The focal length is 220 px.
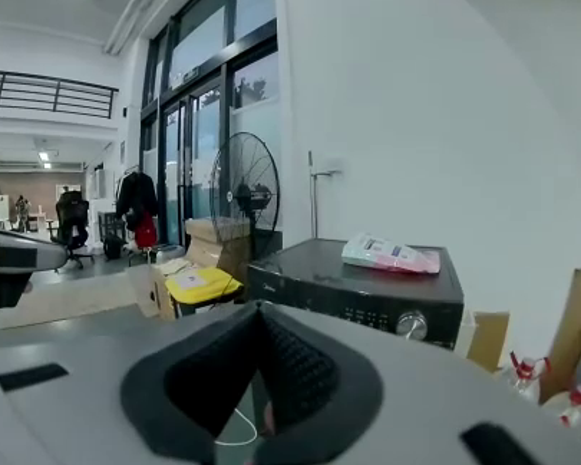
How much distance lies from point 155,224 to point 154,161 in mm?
1112

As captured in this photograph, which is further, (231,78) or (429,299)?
(231,78)

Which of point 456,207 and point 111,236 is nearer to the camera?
point 456,207

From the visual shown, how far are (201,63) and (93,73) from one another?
3.73 metres

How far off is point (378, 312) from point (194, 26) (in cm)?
428.9

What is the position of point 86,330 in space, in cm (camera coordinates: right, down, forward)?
(-157.3, 86.8, 124.8)

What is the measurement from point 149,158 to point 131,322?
2.96 m

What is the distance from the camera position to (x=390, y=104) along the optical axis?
39.88 inches

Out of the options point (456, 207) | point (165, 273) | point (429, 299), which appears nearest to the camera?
point (429, 299)

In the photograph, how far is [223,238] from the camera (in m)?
1.64

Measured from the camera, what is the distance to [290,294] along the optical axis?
0.61 metres

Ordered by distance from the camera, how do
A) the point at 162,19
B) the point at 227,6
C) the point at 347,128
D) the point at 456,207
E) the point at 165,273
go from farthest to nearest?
the point at 162,19 → the point at 227,6 → the point at 165,273 → the point at 347,128 → the point at 456,207

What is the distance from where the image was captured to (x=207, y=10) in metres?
2.12

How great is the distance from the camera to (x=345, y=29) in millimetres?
1020

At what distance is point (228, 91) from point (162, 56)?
8.502ft

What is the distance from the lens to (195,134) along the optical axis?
96.86 inches

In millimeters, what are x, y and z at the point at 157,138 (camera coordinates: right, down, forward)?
(-2180, -1507, 2913)

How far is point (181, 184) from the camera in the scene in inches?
102.89

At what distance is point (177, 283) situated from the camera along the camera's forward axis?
3.847 ft

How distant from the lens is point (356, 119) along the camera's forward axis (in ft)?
3.72

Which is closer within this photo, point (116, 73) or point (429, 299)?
point (429, 299)

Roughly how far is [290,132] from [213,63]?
1.72 meters

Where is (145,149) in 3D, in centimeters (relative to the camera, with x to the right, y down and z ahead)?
(-273.9, -151.3, 334.3)
